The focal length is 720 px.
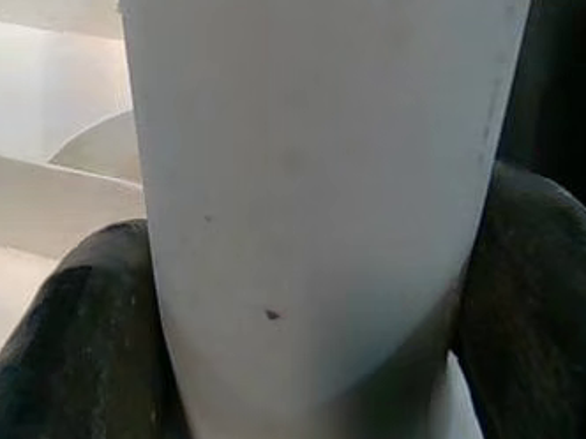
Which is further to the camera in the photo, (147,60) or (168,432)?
(168,432)

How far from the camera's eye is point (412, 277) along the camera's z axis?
67 millimetres

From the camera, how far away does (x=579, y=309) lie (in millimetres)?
65

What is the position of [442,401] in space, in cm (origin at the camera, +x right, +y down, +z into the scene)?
(1.6, 2.0, 8.3)

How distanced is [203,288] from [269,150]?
0.02 meters

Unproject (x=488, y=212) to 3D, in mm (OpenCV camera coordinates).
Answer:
(20, -1, 78)

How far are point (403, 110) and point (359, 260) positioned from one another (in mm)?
14

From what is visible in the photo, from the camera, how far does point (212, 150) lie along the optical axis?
0.197 ft

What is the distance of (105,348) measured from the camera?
0.07m

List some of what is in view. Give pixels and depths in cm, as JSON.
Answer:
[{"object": "upright leg", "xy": [330, 80], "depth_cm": 5.5}]

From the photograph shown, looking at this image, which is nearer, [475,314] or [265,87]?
[265,87]

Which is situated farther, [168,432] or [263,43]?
[168,432]

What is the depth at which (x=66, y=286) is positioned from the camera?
7.3cm

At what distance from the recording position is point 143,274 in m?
0.08

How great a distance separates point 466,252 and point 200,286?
27 millimetres

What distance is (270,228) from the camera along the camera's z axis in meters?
0.06

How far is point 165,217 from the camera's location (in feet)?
0.22

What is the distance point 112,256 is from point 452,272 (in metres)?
0.04
